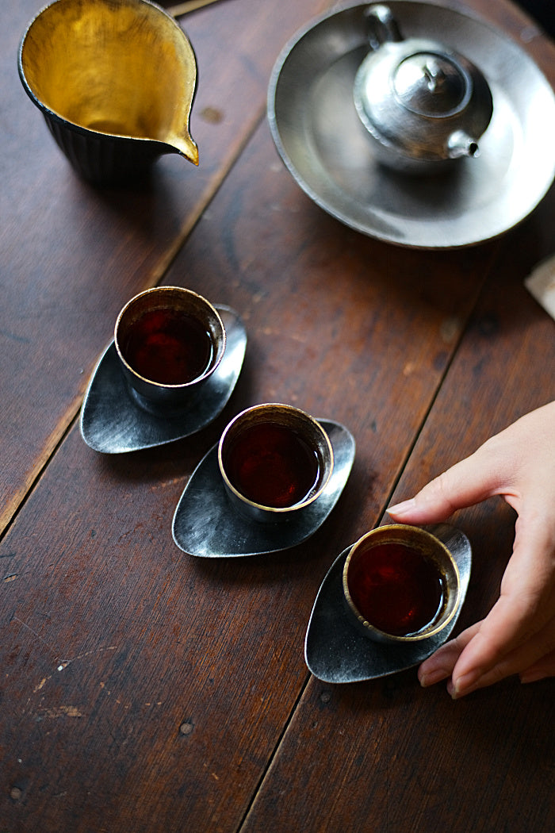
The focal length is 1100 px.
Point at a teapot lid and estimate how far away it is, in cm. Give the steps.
Pixel: (431, 84)
Edges: (392, 76), (469, 94)
Apparent size = √((469 - 392)² + (94 - 76)²) = 79 px
Real size ≈ 4.5 cm
Depth = focal length · real size / apparent size = 1100 · 4.5 / 79 = 62.7 cm
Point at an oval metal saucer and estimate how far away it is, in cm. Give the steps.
Pixel: (244, 535)
Edges: (174, 536), (349, 473)
Apparent size = √((349 - 174)² + (536 - 473)²) = 186 px
Real size ≈ 9.9 cm
Depth = focal length · real size / apparent size = 1100 · 9.9 / 186 = 58.5 cm
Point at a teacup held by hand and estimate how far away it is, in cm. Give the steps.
Pixel: (400, 584)
Edges: (371, 531), (430, 636)
Apparent size = √((430 - 371)² + (636 - 531)²) = 120 px
Real size ≈ 6.3 cm
Depth = focal length · real size / apparent size = 1100 · 6.3 / 120 = 57.8 cm
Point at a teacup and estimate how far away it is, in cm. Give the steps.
Pixel: (169, 347)
Edges: (161, 413), (175, 286)
Apparent size = √((175 - 161)² + (413 - 286)²) = 128 px
Real size ≈ 6.9 cm
Depth = focal length · real size / apparent size = 1100 · 6.9 / 128 = 59.3 cm
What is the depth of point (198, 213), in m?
0.66
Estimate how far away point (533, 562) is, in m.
0.57
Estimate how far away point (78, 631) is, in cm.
56.2
